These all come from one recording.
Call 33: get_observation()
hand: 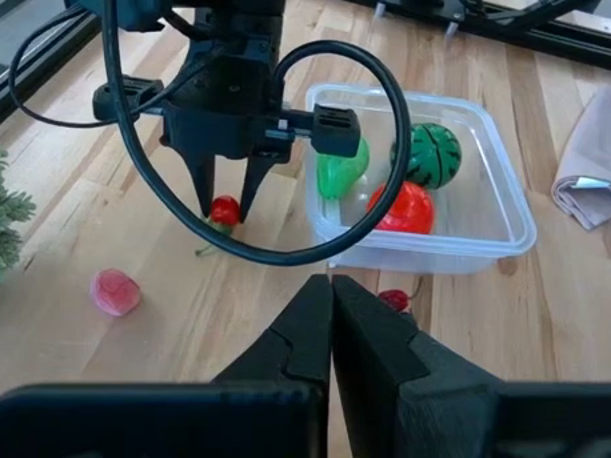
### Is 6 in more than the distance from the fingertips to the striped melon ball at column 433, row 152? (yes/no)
No

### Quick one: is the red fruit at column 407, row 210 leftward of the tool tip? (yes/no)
No

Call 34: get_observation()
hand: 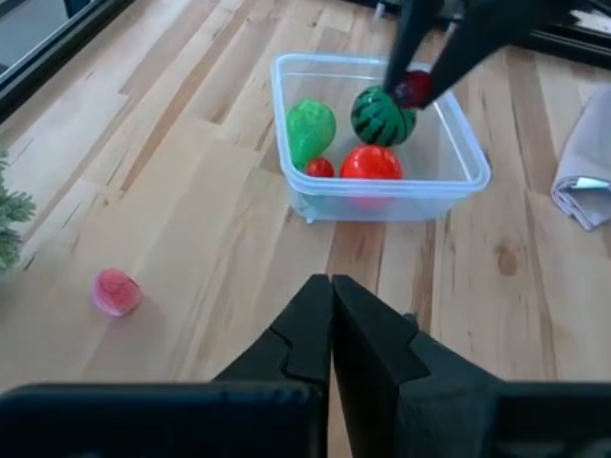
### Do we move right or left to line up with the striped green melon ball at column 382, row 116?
right

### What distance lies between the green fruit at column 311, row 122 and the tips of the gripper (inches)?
11

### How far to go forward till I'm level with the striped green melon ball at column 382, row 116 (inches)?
12

